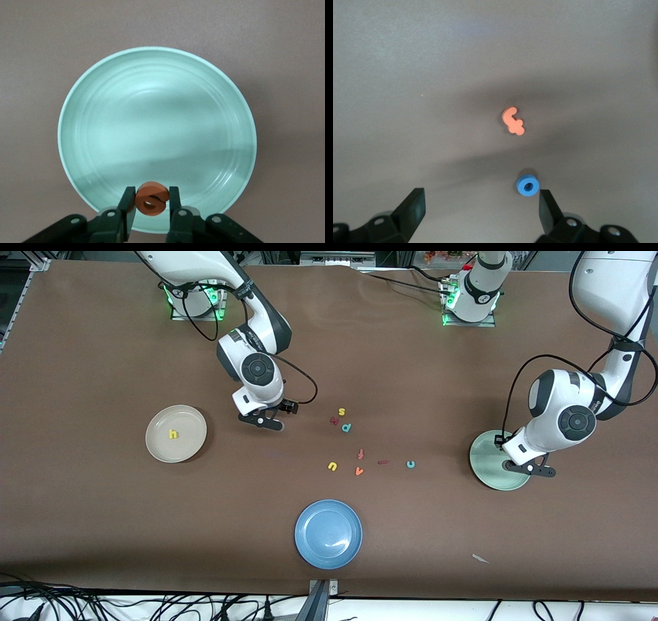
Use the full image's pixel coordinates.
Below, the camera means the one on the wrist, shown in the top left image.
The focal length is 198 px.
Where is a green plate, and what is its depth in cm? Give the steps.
Pixel: (153, 122)
Edges: (58, 124), (256, 137)
Span in pixels = sqrt((256 - 58)^2 + (137 - 124)^2) = 198 px
True span: about 19.1 cm
Depth = focal length * true span / span in pixels = 198 * 19.1 / 198 = 19.1 cm
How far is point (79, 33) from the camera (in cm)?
19.6
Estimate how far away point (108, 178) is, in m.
0.225
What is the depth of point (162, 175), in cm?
22.2
